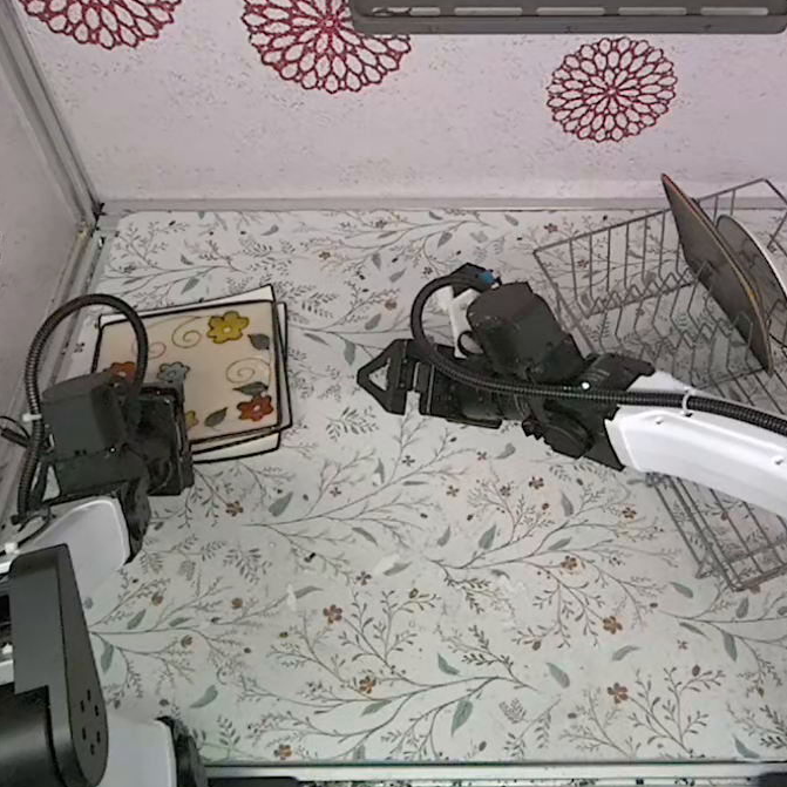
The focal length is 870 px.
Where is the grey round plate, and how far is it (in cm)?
(765, 278), 93.5 cm
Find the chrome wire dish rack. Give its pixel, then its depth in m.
(728, 292), 1.062 m
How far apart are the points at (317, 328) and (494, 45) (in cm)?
42.0
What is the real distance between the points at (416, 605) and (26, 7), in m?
0.82
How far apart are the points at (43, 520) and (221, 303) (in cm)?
53.1
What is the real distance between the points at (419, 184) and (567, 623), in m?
0.64
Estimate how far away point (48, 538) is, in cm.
53.9
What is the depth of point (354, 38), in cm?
107.5
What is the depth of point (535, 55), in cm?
110.2
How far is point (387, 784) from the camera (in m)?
0.79
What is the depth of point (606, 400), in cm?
65.0
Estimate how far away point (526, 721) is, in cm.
81.5
